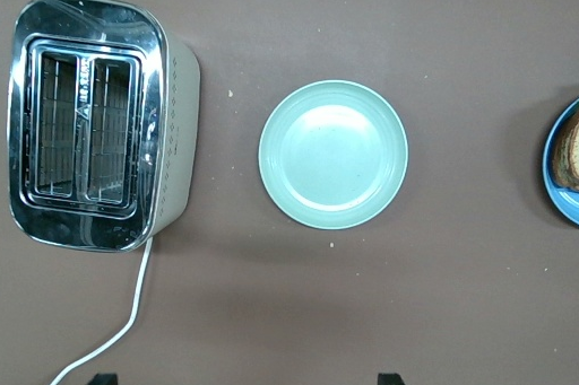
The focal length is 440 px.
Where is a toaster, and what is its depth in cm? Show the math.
Location: (106, 82)
Edge pixels: (93, 250), (110, 0)
Span in pixels = sqrt((110 - 93)**2 + (250 - 0)**2) = 251 px
Real span ~ 24.2 cm
Depth = focal length * real span / span in pixels = 440 * 24.2 / 251 = 42.4 cm
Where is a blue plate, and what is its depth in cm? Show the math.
Location: (333, 147)
Edge pixels: (259, 154), (407, 154)
Span in pixels = 407 - 259 = 148 px
Real span ~ 19.8 cm
Depth = focal length * real span / span in pixels = 440 * 19.8 / 148 = 58.9 cm
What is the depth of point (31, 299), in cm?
65.3
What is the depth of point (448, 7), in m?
0.568
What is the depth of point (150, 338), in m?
0.661
